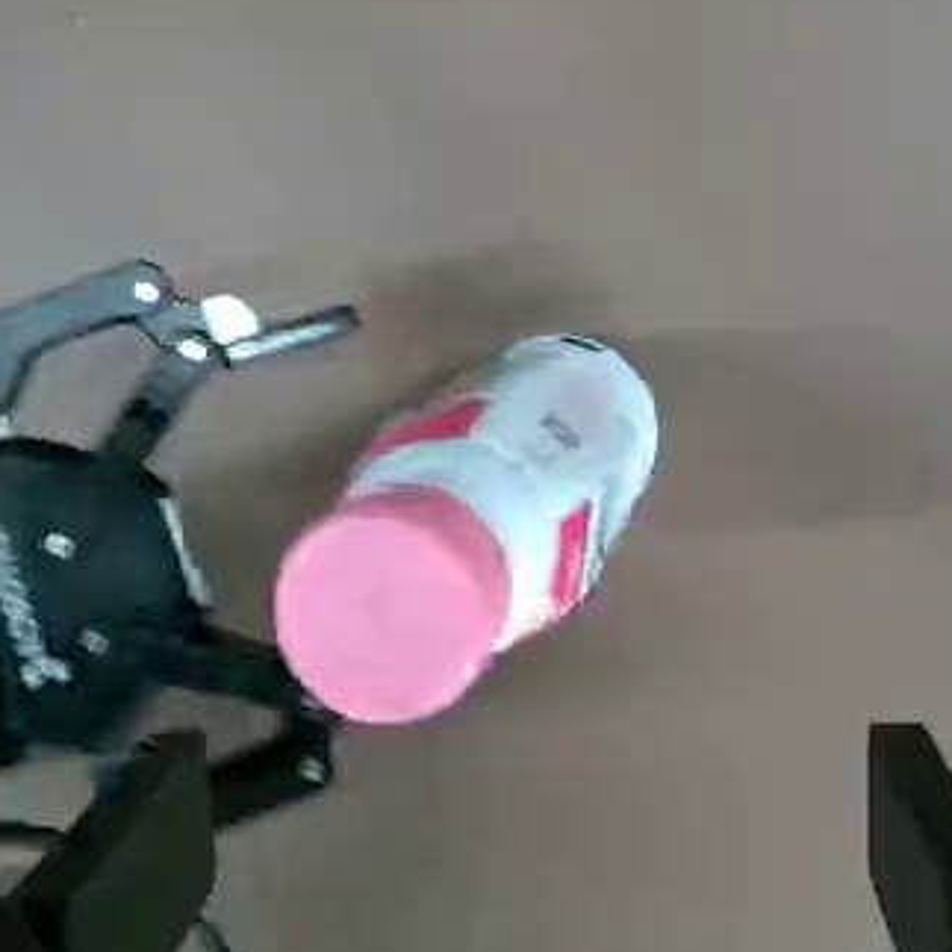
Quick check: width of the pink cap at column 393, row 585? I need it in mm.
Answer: 42
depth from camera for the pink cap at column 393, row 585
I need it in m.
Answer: 0.199
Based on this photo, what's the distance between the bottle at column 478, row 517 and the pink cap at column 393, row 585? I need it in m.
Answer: 0.022
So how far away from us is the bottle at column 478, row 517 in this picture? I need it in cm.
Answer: 21.4
